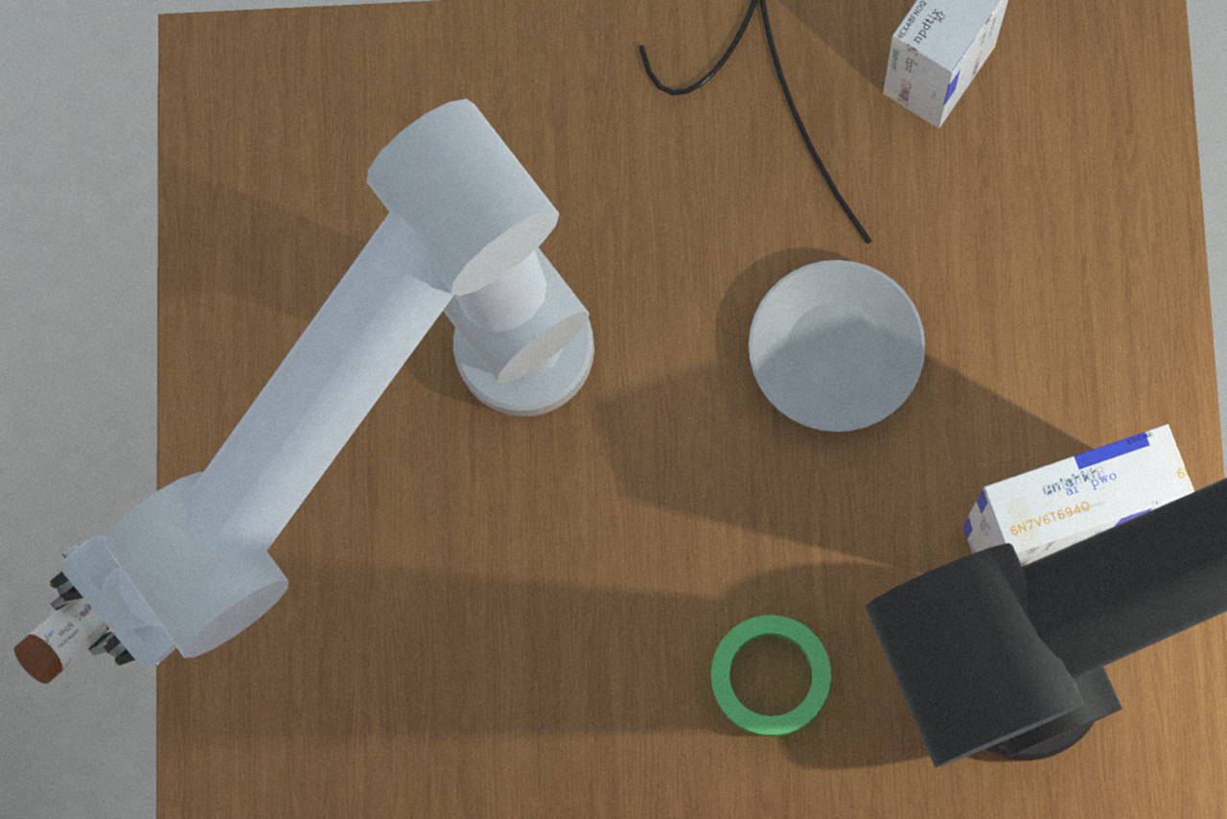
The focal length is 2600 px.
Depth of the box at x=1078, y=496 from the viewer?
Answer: Roughly 7.2 feet
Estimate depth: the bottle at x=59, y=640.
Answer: Roughly 7.3 feet
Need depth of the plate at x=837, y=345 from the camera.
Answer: Roughly 8.0 feet
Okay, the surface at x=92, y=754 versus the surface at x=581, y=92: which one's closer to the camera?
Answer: The surface at x=581, y=92
